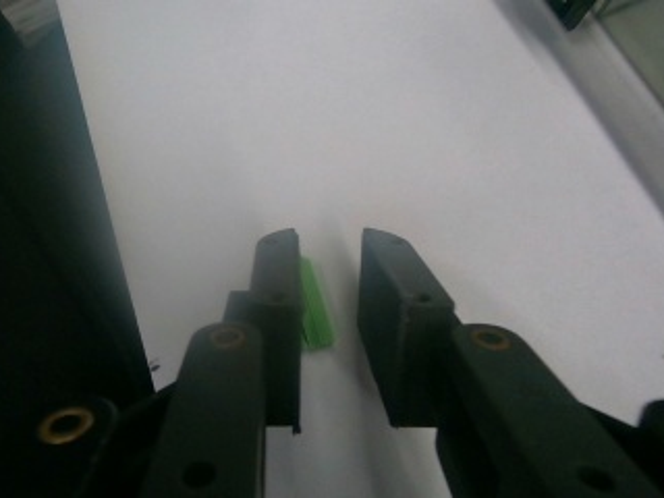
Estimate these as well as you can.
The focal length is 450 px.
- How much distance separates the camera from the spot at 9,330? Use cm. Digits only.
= 13
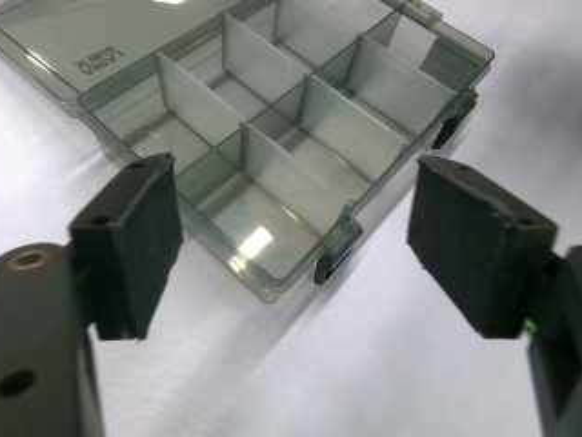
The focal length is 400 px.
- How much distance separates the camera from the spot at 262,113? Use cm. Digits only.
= 19
